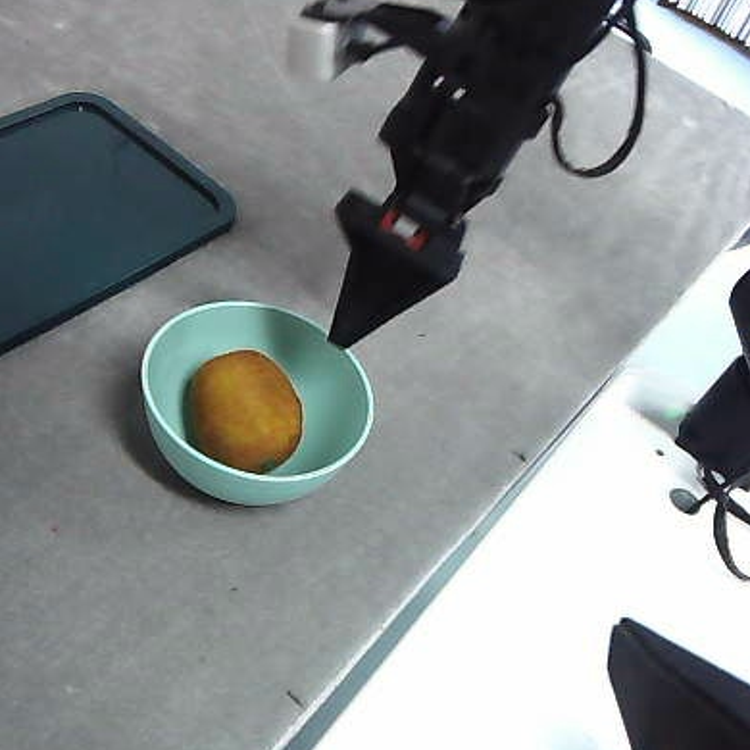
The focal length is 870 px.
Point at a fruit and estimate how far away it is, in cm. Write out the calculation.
Pixel: (243, 399)
Edges: (191, 411), (300, 411)
Span in pixels = 300 - 191 = 109 px
Real span: about 5.7 cm
Distance from the camera = focal length * real span / span in pixels = 870 * 5.7 / 109 = 45.5 cm
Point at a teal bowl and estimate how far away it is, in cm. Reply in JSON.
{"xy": [327, 377], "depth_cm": 48.0}
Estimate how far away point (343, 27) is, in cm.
36.7
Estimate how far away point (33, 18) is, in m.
0.697
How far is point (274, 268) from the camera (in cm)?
58.3
